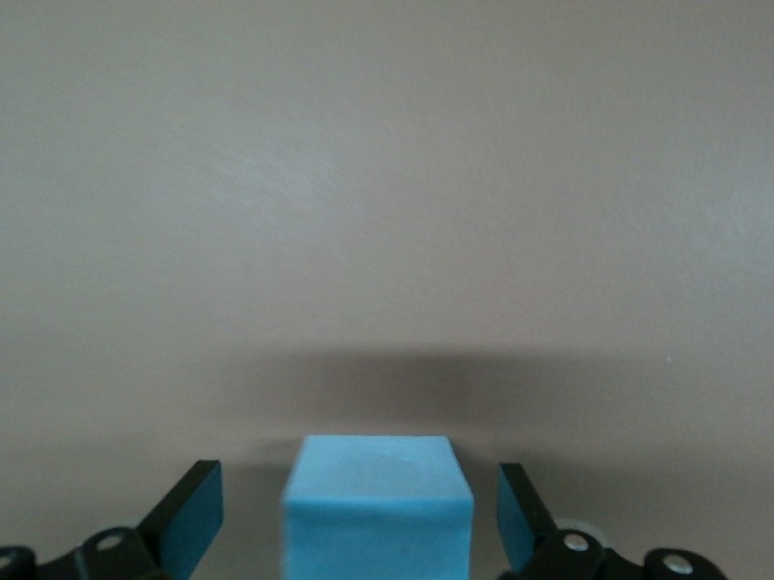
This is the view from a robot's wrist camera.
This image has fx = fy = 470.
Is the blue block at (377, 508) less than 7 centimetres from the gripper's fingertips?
Yes.

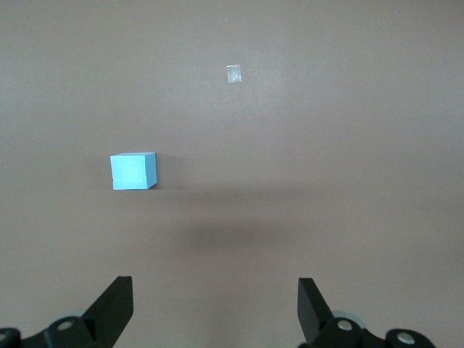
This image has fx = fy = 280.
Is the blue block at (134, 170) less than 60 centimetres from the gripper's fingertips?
Yes.

